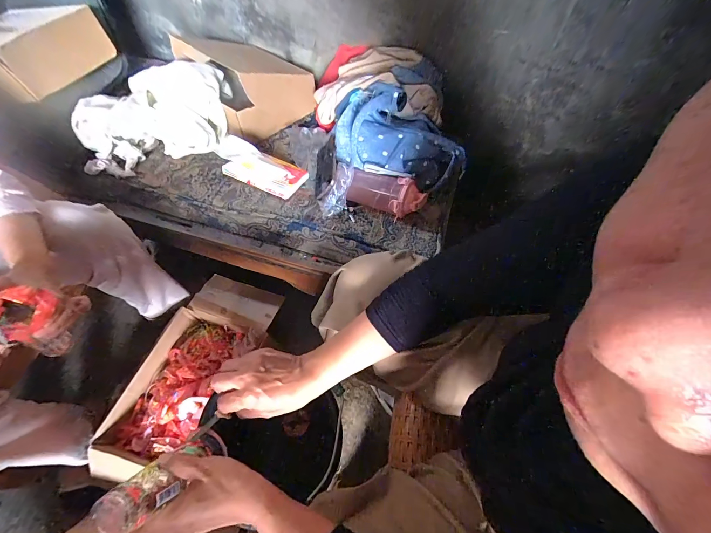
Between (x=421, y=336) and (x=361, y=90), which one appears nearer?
(x=421, y=336)

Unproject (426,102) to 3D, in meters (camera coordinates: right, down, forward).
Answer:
(0.167, -0.383, 0.698)

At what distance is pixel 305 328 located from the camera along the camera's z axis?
77.9 centimetres

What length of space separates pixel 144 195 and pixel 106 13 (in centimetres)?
45.5

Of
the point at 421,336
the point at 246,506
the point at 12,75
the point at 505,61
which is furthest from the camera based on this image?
the point at 505,61

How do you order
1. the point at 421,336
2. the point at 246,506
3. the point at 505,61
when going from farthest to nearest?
1. the point at 505,61
2. the point at 421,336
3. the point at 246,506

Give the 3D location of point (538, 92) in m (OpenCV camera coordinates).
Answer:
(0.456, -0.435, 0.748)

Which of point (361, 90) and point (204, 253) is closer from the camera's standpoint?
point (361, 90)

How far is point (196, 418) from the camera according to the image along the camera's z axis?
658 millimetres

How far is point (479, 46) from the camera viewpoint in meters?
0.68

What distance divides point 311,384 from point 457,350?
0.21m

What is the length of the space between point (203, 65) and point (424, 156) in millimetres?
532

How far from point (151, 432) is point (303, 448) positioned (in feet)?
1.08

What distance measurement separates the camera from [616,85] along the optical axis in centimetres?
70.3

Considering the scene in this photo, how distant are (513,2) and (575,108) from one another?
29.2 cm

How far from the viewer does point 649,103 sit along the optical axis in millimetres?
719

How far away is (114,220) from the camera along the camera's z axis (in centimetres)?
58.7

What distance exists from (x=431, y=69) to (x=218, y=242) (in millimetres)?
658

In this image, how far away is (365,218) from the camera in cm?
67.7

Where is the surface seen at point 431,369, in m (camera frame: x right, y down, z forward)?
(0.110, 0.150, 0.434)

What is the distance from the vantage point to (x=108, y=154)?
2.239ft

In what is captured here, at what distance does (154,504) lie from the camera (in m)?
0.29

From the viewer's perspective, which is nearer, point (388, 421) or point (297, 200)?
point (297, 200)
